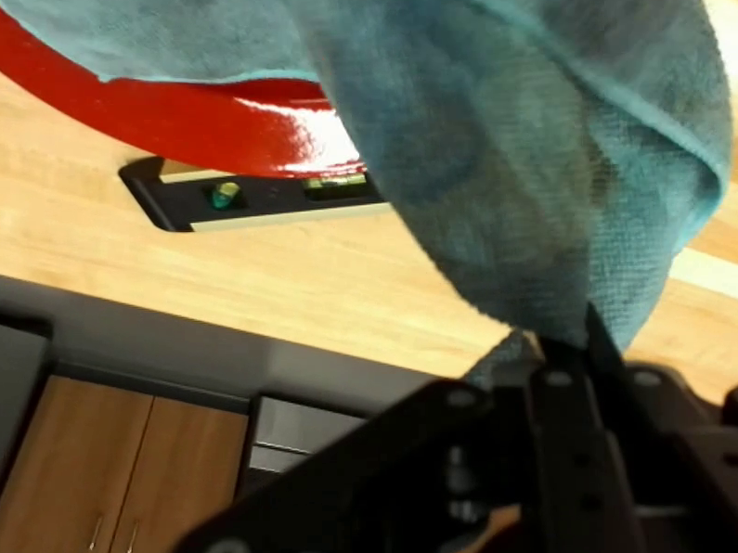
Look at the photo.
lens-to-red plate located at (200,127) distance:
31 centimetres
point (100,394) depth (from camera):
254 centimetres
which farther the black level located at (256,197) vs point (3,464):
point (3,464)
point (241,187) camera depth:
34 centimetres
